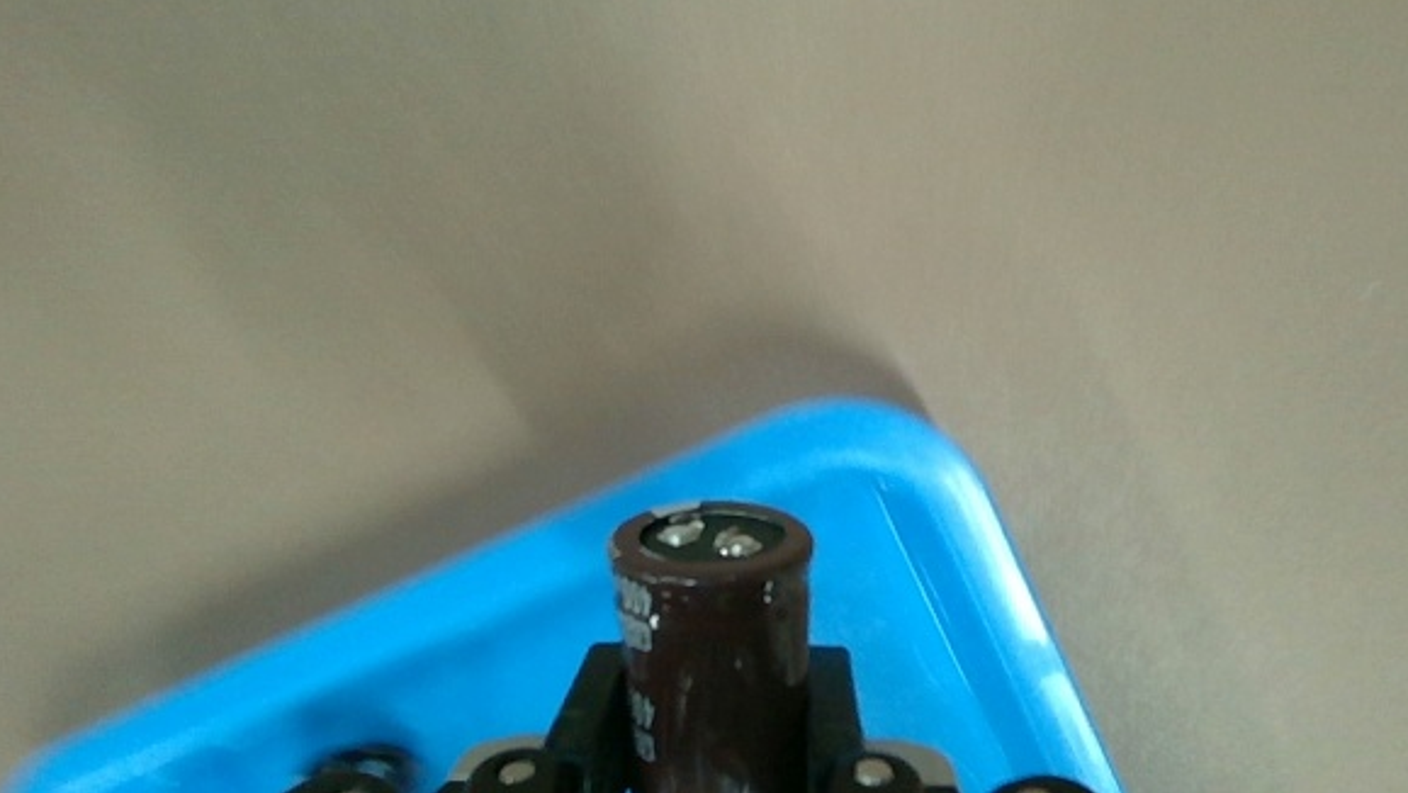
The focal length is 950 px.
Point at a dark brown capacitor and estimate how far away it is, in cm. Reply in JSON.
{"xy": [711, 575], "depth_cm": 12.4}
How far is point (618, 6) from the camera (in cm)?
22.3
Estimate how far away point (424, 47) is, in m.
0.225
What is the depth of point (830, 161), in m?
0.228
